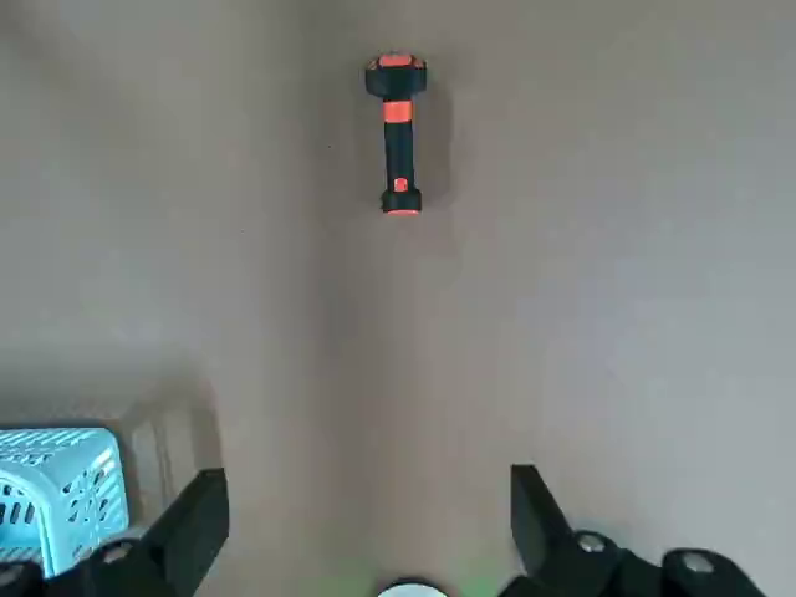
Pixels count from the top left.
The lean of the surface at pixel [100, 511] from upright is 5 degrees.
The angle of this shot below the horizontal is 80 degrees.
